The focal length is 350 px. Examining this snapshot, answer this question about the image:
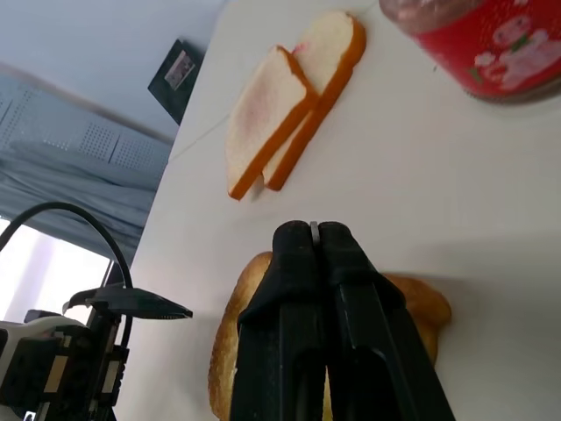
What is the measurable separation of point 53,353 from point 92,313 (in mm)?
33

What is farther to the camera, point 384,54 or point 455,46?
point 384,54

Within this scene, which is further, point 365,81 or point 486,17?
point 365,81

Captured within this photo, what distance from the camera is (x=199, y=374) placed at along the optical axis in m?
0.287

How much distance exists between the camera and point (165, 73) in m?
1.112

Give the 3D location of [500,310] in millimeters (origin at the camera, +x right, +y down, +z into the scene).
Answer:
(80, 36, 120)

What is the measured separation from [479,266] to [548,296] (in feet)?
0.080

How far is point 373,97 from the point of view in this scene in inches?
8.88

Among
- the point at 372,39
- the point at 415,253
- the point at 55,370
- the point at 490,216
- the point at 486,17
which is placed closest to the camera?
the point at 486,17

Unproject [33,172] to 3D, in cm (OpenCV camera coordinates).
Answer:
(-94.7, -14.7, 133.1)

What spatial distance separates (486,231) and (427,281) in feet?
0.103

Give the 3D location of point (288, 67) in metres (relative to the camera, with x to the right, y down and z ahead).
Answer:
(0.012, -0.124, 0.298)

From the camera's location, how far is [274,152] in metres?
0.291

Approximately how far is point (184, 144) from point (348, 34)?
17.59 inches

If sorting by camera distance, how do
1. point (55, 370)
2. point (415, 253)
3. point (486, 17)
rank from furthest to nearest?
1. point (55, 370)
2. point (415, 253)
3. point (486, 17)

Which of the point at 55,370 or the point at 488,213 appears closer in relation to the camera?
the point at 488,213

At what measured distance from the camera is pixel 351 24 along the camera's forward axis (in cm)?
26.3

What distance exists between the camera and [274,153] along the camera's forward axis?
292 millimetres

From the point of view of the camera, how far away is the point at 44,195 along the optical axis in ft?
4.395

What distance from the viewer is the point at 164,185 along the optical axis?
662 mm

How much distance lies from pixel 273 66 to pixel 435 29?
0.231 meters

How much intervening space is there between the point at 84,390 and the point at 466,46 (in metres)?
0.286

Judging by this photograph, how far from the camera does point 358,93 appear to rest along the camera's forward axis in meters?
0.242
